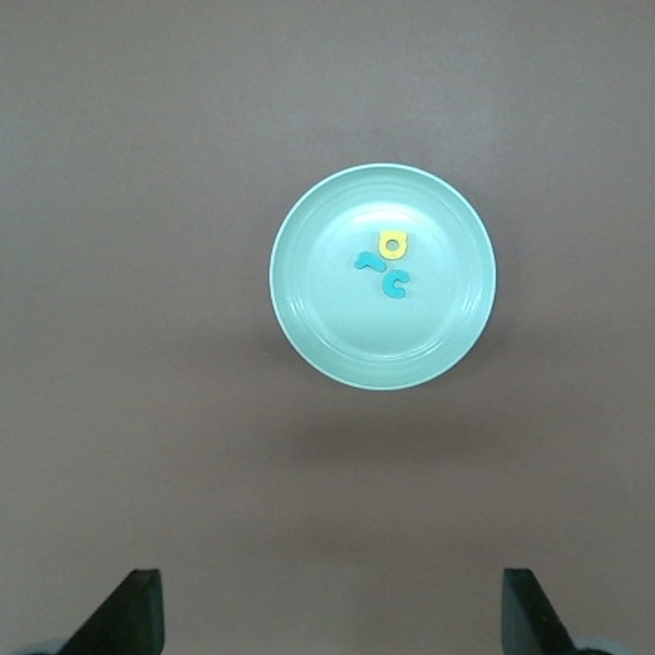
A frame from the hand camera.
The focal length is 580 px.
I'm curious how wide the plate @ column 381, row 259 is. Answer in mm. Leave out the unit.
196

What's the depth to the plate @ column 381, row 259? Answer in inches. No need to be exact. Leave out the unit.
20

